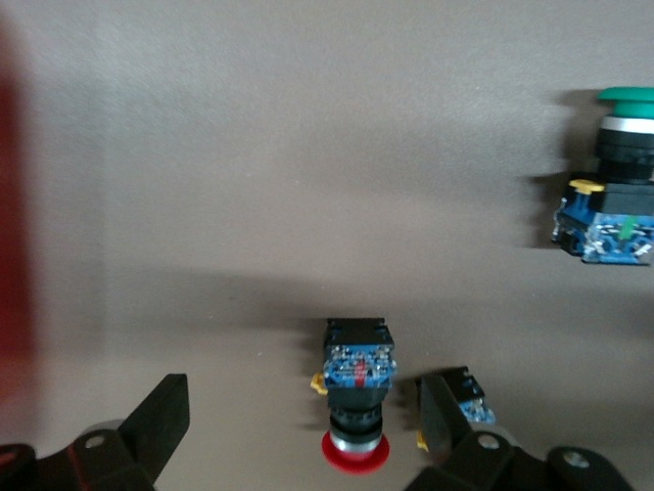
distance from camera to the red-capped button @ (356,404) (inches)? Roughly is fine. Spell it out. eight inches
Camera-to-pixel (528,73) range (inches)? Roughly is fine. Spell it out. seven inches
Please tell me the depth of pixel (84,217) as seen from the camera. Measure in inches. Roughly is fine. Spell it out. eight inches
How far is the red-capped button @ (356,404) located from pixel (603,67) (inches)? Roughly is fine. Spell it out. eight inches
Pixel (603,67) is it farther from camera than pixel (199,417)? (yes/no) no
From the camera, how far is pixel (176,78) (inches)? Roughly is fine. Spell it out. seven inches
